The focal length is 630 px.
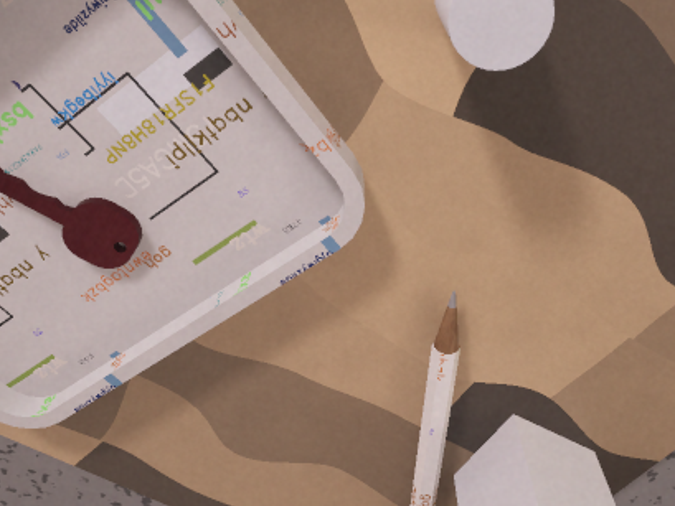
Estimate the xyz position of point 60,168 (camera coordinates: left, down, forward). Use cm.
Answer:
(8.4, -2.6, 19.2)

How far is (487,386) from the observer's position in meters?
0.237

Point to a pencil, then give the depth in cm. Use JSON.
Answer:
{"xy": [434, 426], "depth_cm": 23.6}

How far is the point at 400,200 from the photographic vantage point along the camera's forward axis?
0.197 metres

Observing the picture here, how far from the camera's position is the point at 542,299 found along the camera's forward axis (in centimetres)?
21.5

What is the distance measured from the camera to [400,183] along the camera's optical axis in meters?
0.194

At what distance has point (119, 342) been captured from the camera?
8.97 inches

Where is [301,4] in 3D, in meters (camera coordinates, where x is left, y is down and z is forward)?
(0.010, -0.067, 0.166)

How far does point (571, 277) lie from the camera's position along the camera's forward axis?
210mm

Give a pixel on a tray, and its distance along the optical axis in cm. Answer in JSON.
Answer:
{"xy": [78, 122], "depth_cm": 18.4}

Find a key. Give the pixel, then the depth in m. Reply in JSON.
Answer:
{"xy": [80, 223], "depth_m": 0.198}

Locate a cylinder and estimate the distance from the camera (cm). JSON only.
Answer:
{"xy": [494, 9], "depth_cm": 13.5}

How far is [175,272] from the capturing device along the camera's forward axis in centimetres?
21.1

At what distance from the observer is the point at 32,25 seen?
0.169m
